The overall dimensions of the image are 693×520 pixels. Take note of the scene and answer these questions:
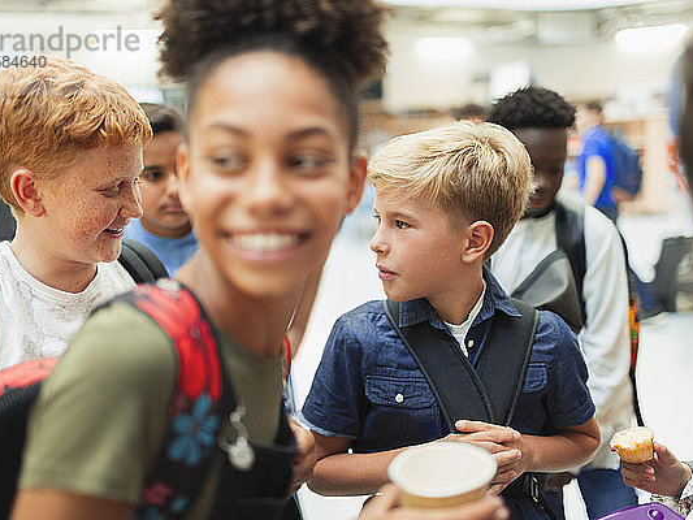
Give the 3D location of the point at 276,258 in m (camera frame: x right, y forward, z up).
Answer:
(-0.08, 0.79, 0.00)

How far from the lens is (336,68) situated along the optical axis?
2.71 ft

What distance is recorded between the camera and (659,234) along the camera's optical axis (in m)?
9.64

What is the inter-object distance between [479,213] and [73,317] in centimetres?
86

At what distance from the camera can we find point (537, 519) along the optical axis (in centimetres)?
145

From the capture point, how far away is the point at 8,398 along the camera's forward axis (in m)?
0.77

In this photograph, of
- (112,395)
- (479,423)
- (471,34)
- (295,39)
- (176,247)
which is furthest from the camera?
(471,34)

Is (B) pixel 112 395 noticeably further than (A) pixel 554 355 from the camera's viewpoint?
No

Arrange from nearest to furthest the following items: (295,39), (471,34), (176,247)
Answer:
1. (295,39)
2. (176,247)
3. (471,34)

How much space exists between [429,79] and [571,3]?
3.10m

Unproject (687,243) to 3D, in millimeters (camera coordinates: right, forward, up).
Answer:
(2466, 5220, 118)

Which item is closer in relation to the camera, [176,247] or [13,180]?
[13,180]

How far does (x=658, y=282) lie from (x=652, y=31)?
34.4 feet

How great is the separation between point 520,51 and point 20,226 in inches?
592

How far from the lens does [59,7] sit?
495 centimetres

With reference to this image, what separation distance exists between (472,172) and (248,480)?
36.7 inches

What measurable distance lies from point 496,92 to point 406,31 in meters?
4.61

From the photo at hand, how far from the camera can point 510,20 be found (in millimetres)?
14019

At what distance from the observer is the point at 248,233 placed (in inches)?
30.4

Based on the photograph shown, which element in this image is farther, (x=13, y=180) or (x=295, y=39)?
(x=13, y=180)

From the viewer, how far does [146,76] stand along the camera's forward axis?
4.16 metres

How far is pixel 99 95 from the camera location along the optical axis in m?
1.41

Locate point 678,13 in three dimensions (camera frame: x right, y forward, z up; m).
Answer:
(5.90, 12.82, 4.38)
